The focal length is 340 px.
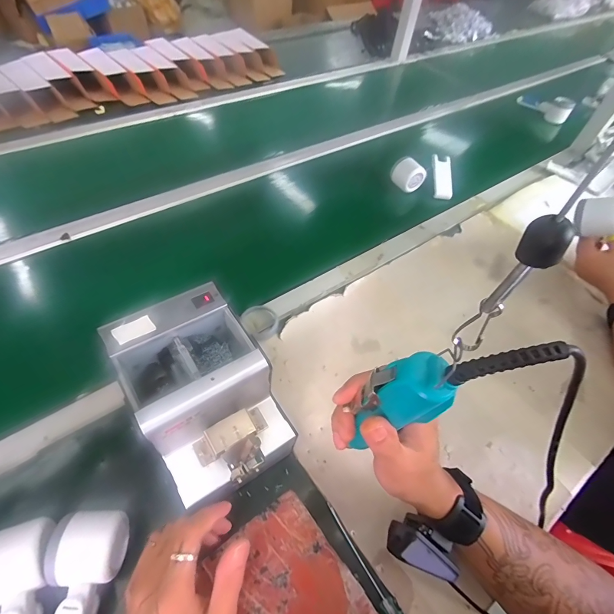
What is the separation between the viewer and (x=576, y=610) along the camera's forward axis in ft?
0.974

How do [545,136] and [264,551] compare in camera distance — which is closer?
[264,551]

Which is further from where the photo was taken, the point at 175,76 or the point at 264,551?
the point at 175,76

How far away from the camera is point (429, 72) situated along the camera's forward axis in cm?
131.4

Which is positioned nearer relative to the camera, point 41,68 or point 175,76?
point 41,68

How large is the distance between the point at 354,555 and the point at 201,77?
115.9cm

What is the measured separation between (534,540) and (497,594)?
0.202ft

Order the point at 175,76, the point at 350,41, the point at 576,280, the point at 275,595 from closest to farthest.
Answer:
the point at 275,595 → the point at 576,280 → the point at 175,76 → the point at 350,41

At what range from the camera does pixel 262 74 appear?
1051 mm

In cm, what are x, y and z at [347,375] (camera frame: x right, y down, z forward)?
(5.6, 9.7, 47.8)

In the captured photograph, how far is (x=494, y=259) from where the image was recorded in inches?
25.92

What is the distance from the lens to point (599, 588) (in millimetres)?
309

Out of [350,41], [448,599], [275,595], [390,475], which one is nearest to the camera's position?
[390,475]

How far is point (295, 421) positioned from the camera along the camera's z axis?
1.418ft

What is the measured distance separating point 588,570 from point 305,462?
0.281 m

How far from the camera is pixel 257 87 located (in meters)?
1.050

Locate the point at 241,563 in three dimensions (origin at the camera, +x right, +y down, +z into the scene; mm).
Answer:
(-52, 203, 263)

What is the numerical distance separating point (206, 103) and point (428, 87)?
87.9cm

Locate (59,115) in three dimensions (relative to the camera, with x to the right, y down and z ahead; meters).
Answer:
(-0.590, -0.454, 0.814)

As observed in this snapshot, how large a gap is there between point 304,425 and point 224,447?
0.144 m

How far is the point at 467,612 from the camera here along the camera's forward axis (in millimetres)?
337

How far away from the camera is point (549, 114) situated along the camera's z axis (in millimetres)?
1047

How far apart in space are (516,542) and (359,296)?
1.180ft
